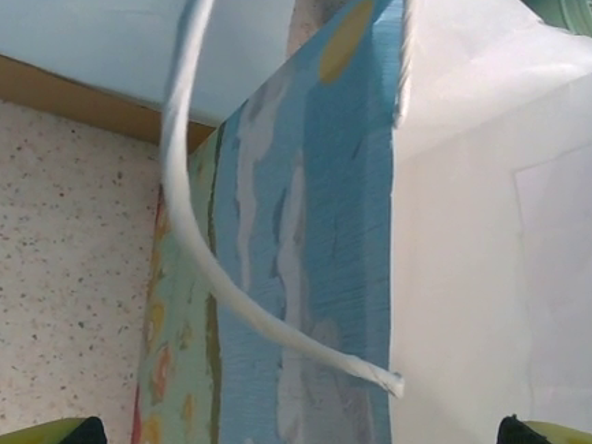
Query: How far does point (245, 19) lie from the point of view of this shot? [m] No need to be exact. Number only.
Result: 0.38
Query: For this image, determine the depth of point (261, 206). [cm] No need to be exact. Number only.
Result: 20
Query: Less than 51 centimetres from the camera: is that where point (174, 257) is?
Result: yes
